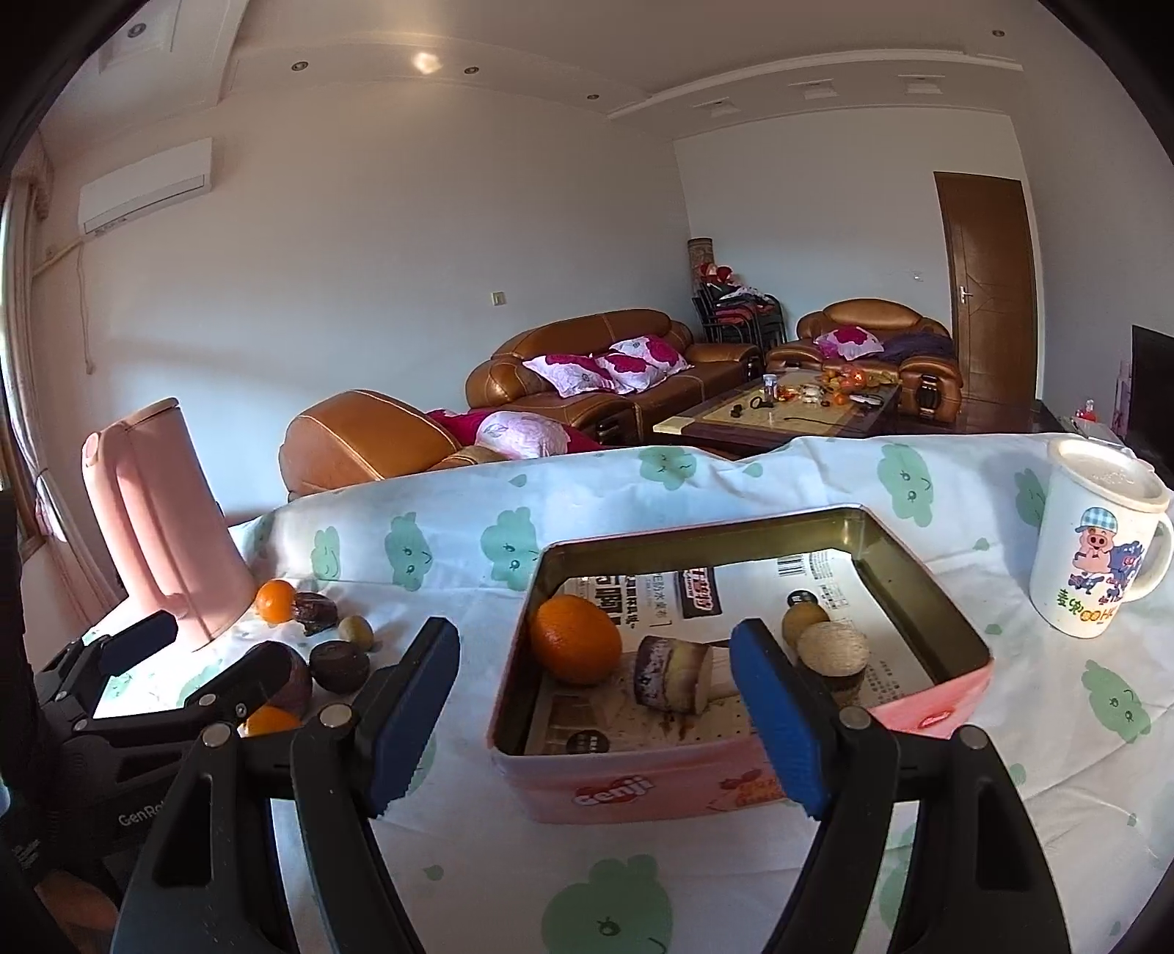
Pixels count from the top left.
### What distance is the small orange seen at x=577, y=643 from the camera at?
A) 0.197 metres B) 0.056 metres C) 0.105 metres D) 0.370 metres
A

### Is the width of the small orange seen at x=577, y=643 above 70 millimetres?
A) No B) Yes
A

